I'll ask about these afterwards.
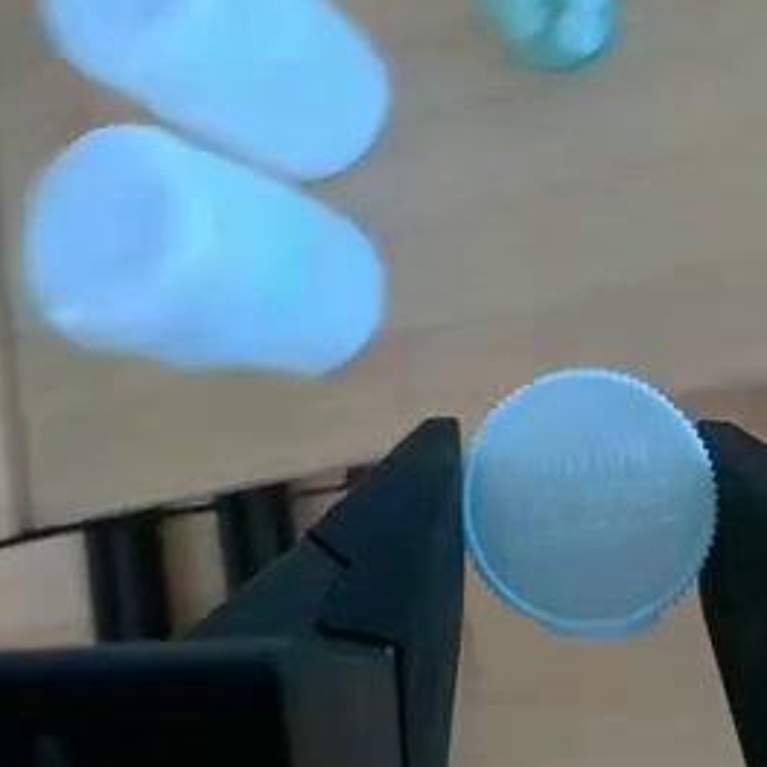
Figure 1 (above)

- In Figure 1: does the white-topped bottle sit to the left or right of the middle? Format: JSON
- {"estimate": "left"}
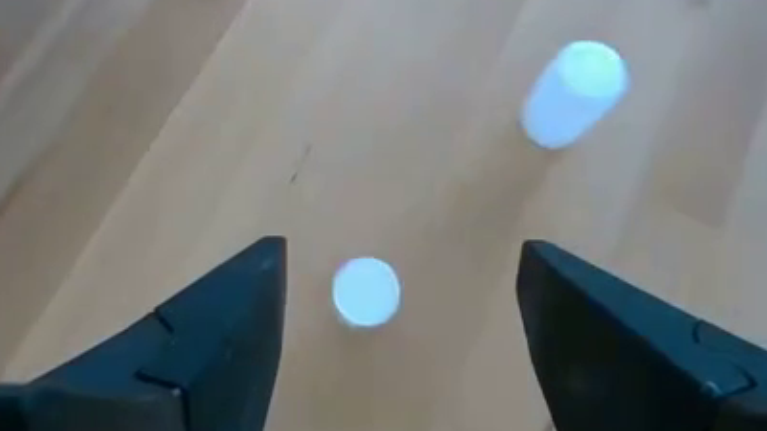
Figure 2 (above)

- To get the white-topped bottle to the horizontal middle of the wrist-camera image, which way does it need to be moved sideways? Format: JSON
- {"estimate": "left"}
